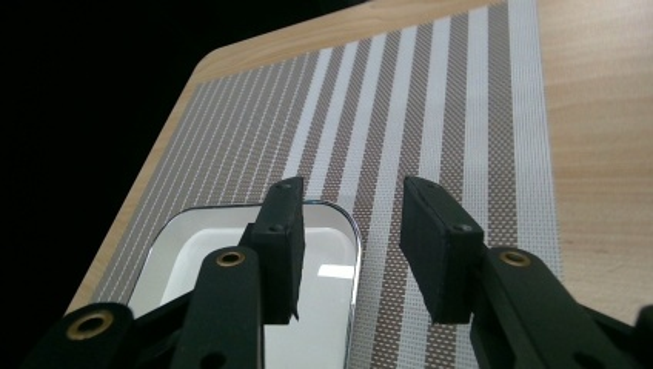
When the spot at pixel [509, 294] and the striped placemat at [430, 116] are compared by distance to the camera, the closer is the spot at pixel [509, 294].
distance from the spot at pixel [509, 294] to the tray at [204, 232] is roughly 0.206 metres
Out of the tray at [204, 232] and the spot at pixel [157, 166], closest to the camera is the tray at [204, 232].
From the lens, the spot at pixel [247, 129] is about 0.268 metres away.
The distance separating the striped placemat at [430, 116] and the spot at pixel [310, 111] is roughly 0.089 metres.
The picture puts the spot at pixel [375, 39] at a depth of 0.250 metres.
